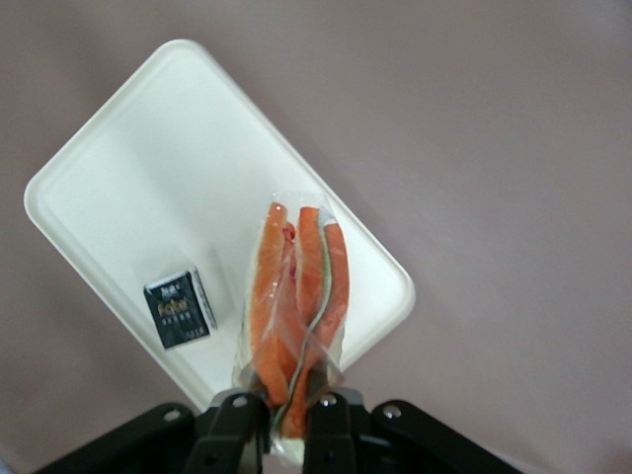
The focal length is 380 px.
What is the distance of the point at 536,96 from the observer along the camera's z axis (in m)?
0.387

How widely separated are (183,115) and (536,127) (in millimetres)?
374

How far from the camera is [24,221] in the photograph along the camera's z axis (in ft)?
1.425

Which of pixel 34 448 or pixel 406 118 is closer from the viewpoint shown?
pixel 406 118

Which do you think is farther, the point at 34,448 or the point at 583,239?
the point at 34,448

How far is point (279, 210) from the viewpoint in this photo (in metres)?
0.177

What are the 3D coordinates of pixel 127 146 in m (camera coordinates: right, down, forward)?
(-0.214, -0.101, 0.421)

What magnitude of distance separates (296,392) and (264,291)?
0.041m

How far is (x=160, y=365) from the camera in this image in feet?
1.405

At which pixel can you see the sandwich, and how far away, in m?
(297, 296), 0.148 m

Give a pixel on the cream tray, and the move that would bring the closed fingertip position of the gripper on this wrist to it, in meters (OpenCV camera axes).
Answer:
[118,179], offset (-0.216, -0.119, 0.268)

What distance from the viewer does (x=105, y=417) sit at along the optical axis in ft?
1.436

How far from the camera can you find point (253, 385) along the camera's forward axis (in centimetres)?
12.2

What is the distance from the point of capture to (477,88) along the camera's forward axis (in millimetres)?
392

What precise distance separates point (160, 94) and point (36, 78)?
0.148 meters

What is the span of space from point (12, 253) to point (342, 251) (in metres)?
0.456

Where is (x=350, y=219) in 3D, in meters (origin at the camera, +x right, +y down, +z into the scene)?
(0.031, -0.019, 0.405)

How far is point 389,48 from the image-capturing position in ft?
1.300
